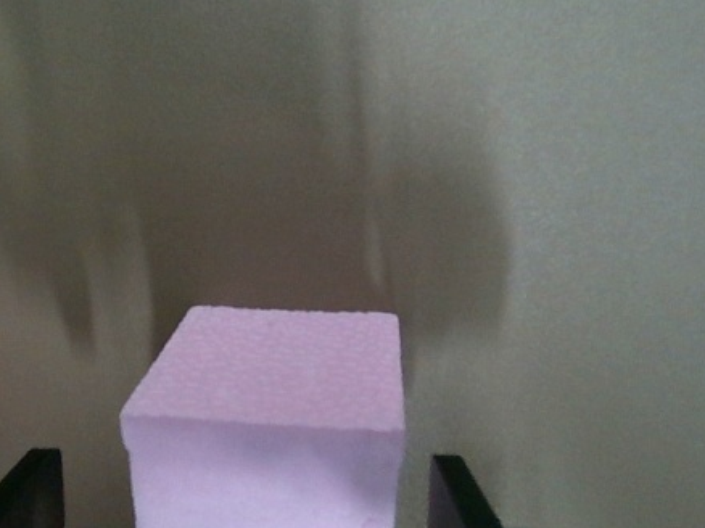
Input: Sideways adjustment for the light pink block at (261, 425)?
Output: 0.2in right
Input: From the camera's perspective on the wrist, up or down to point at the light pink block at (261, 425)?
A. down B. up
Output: B
